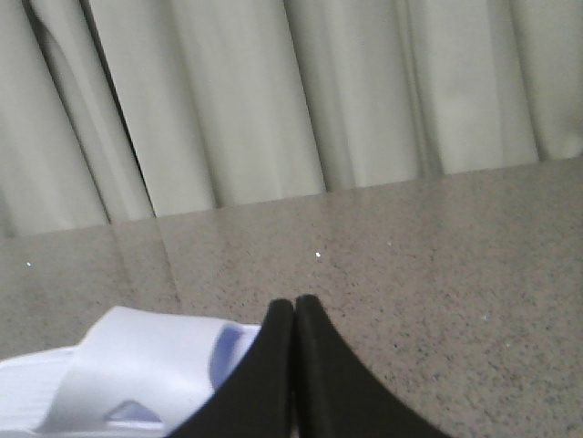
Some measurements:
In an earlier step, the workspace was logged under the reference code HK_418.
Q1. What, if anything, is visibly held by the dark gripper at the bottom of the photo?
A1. Nothing visible

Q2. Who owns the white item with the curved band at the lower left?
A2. The photo does not show who owns the white item, so this cannot be determined.

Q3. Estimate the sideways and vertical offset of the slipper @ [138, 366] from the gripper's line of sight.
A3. left 8.7 cm; down 9.9 cm

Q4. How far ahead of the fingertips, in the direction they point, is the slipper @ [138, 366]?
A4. 10.7 cm

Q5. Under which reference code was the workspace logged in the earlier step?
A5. HK_418

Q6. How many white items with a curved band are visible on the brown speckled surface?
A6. One

